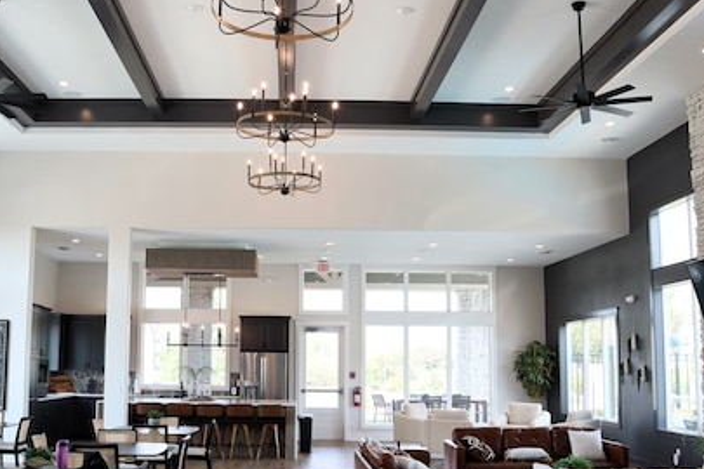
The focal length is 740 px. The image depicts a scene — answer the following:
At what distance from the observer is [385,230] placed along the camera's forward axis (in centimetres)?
1112

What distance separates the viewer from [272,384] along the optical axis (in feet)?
47.2

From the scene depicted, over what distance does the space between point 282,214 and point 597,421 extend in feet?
20.1

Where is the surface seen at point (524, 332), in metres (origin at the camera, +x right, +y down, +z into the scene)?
(3.50, 2.02, 15.31)

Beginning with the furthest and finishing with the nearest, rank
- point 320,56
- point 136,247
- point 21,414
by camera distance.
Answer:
1. point 136,247
2. point 21,414
3. point 320,56

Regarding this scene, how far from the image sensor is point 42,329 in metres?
13.4

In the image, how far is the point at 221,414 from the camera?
11.6 meters

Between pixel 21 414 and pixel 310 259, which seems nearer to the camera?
pixel 21 414

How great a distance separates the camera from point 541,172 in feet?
37.2

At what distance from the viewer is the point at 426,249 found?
42.6ft

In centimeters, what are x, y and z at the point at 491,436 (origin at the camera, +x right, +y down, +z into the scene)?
(175, 256, 936)

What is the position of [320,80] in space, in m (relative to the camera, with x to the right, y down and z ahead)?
(-0.39, -1.87, 9.19)

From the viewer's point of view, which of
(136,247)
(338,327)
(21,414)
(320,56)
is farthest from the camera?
(338,327)

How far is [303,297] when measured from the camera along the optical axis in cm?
1508

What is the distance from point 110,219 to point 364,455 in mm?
5780

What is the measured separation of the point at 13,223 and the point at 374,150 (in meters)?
5.47

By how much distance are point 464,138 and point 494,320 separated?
5.99 meters

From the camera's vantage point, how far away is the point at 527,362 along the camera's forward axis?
1465 centimetres

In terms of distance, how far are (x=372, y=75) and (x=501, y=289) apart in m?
7.60

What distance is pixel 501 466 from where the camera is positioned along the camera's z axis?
875 centimetres

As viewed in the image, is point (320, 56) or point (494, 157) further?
point (494, 157)

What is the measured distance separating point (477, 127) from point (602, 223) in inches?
106

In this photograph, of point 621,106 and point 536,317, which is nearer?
point 621,106
